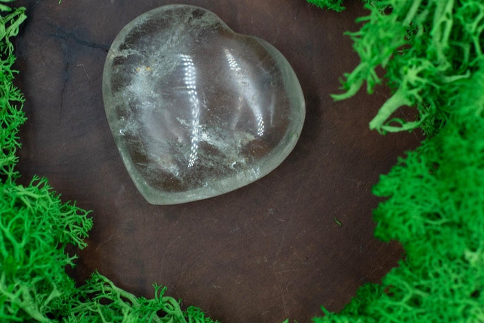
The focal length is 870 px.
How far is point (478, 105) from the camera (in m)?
0.211
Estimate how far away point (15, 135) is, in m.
0.261
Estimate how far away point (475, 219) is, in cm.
21.1
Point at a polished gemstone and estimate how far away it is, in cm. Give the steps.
Location: (198, 105)
Endpoints: (110, 49), (283, 159)
Size in pixels = √((283 - 110)² + (159 - 49)²) = 205 px
Physical size ≈ 6.0 cm
Depth = focal length · physical size / size in pixels = 870 · 6.0 / 205 = 25.5 cm
